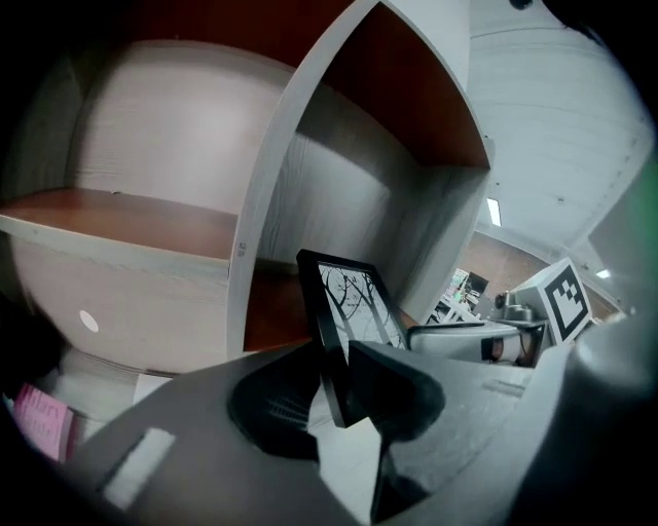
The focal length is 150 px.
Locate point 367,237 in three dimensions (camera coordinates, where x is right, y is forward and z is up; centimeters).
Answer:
(6.3, 26.0, 4.7)

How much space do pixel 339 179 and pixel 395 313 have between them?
0.182m

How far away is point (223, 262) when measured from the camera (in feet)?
0.560

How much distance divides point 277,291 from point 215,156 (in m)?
0.166

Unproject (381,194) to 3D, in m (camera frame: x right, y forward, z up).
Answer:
(0.084, 0.235, 0.117)

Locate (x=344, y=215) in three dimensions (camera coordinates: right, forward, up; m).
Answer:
(0.021, 0.223, 0.074)

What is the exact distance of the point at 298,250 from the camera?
0.703 feet

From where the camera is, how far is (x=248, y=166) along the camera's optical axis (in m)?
0.142

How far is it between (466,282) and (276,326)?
3.592 meters

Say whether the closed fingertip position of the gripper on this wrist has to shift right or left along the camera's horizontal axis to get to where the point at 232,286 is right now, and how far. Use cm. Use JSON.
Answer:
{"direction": "left", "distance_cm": 5.4}

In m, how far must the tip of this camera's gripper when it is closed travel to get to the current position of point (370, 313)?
0.038

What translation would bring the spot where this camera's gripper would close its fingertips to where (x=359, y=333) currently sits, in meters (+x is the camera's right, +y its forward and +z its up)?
(0.015, 0.011, -0.003)

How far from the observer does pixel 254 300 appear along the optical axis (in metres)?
0.144

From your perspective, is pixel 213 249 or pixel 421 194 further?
pixel 421 194

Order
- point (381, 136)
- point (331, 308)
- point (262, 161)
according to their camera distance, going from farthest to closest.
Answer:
1. point (381, 136)
2. point (331, 308)
3. point (262, 161)

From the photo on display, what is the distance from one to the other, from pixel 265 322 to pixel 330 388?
75 mm

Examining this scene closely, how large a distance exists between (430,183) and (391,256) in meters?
0.156

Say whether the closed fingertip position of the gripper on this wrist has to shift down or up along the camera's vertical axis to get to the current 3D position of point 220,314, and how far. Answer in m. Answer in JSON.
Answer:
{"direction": "down", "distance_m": 0.021}

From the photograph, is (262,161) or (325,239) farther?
(325,239)

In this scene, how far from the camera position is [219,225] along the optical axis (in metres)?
0.152

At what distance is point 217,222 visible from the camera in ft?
0.492

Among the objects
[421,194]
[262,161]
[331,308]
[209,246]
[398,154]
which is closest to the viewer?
[262,161]

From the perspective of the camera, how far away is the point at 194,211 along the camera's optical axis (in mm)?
134

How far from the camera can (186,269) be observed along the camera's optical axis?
152 mm

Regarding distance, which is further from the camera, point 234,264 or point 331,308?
point 331,308

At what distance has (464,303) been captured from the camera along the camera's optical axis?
64.59 inches

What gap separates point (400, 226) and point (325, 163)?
183mm
